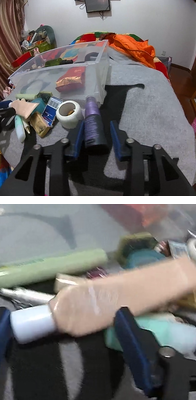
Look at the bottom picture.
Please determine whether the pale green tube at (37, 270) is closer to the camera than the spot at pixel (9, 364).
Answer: No.
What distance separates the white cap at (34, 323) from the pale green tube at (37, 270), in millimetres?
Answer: 47 mm.
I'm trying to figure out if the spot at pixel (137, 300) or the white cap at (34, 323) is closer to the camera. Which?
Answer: The white cap at (34, 323).
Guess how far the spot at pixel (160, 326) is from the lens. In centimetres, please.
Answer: 14.2 cm.
